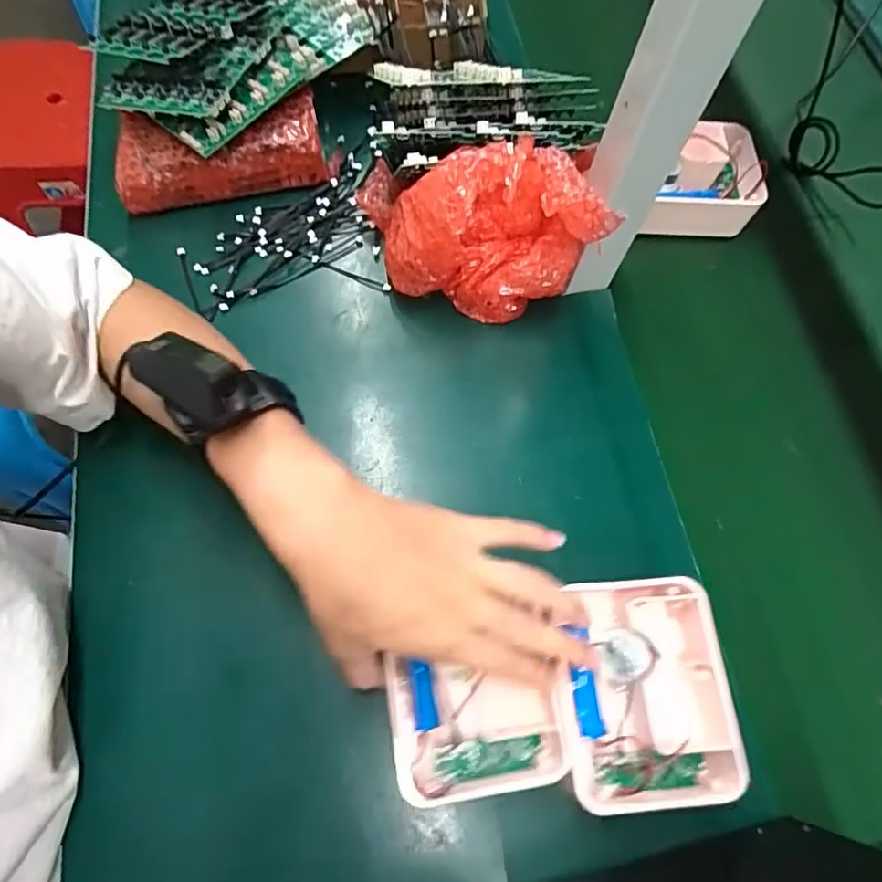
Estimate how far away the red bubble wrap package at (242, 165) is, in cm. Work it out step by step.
Opposite edges: (115, 169), (321, 140)
Real span ≈ 18.2 cm
Span in pixels = √((321 - 115)² + (169 - 140)²) = 208 px
Focal length ≈ 530 px
Depth = focal length × real span / span in pixels = 530 × 18.2 / 208 = 46.4 cm
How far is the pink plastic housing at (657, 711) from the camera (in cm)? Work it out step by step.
Opposite edges: (661, 578), (660, 811)
Real span ≈ 14.5 cm
Span in pixels = √((661 - 660)² + (811 - 578)²) = 233 px
Depth = focal length × real span / span in pixels = 530 × 14.5 / 233 = 33.0 cm
